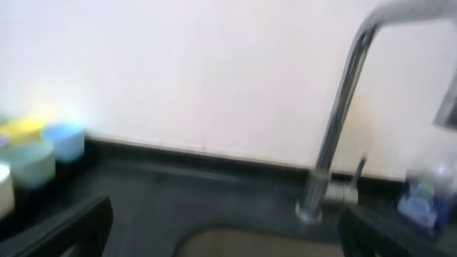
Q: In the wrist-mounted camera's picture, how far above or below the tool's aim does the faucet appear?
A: up by 0.068 meters
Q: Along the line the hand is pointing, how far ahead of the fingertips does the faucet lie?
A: ~0.233 meters
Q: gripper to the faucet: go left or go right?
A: right
